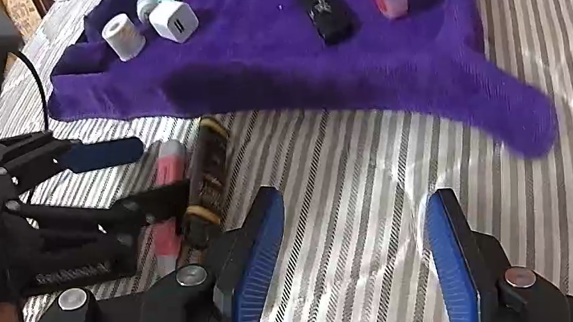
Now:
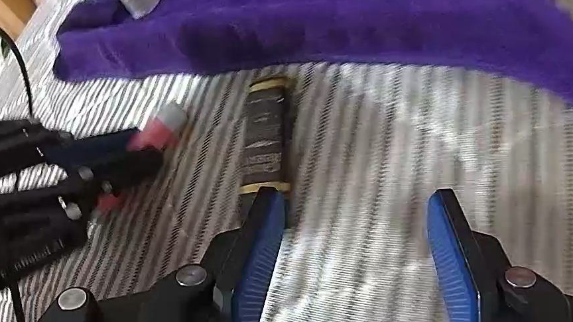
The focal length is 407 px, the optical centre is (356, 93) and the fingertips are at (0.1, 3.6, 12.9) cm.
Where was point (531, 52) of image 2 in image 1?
[465, 97]
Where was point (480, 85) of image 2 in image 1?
[419, 126]
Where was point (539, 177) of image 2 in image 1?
[470, 205]
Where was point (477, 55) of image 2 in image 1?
[418, 101]
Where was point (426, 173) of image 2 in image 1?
[373, 200]
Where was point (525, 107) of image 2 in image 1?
[458, 144]
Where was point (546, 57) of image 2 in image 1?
[478, 101]
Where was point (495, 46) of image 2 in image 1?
[434, 94]
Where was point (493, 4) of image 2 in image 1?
[433, 59]
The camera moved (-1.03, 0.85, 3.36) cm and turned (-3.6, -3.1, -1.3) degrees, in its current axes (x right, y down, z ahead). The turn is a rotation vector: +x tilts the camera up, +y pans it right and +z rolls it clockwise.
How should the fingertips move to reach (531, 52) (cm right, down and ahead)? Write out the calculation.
Same point in image 1: (465, 97)
Lens distortion: too large to triangulate
Depth ≈ 15.7 cm
Right of the camera ≈ 7.2 cm
Down from the camera ≈ -1.7 cm
From the fingertips = (right, down, depth) − fingertips = (7.2, -1.7, 15.7) − (0.1, 3.6, 12.9) = (7.1, -5.3, 2.8) cm
Between the fingers? no
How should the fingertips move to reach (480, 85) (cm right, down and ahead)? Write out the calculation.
Same point in image 1: (419, 126)
Lens distortion: small
Corrected for the turn = (419, 126) rotated by (3.6, 3.1, 1.3) degrees = (441, 102)
Shift in x = 441 − 480 = -39 px
Pixels from centre = 441 − 356 = 85 px
Depth = (focal length × move right − pixels from centre × move ahead) / shift = (407 × (-1.03) − 85 × 3.36) / (-39) = (-419.21 − 285.6) / (-39) = -704.81 / (-39) = 18.1 cm
Right of the camera ≈ 5.7 cm
Down from the camera ≈ -0.3 cm
From the fingertips = (right, down, depth) − fingertips = (5.7, -0.3, 18.1) − (0.1, 3.6, 12.9) = (5.6, -3.9, 5.2) cm
Between the fingers? no
